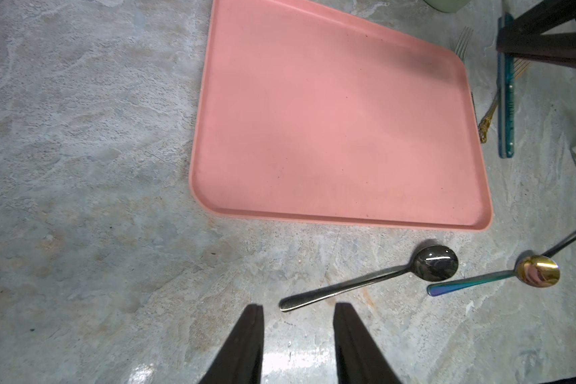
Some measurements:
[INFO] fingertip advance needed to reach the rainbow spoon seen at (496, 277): 146 mm.
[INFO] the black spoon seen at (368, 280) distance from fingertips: 164 mm.
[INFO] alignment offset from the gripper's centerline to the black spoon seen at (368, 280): 72 mm to the right, 103 mm down.
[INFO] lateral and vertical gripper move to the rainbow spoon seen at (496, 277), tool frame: 254 mm to the right, 144 mm down.
